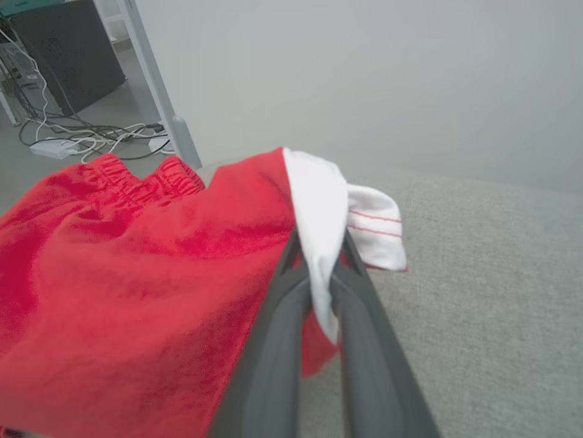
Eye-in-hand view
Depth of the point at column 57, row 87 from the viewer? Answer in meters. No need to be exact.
1.31 m
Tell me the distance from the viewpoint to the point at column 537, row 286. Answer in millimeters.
173 mm
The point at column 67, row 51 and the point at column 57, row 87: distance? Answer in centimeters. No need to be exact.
17 cm
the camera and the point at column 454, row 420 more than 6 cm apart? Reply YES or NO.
YES
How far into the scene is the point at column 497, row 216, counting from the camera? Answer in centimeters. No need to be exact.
23 cm
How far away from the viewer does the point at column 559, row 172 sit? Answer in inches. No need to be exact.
17 in
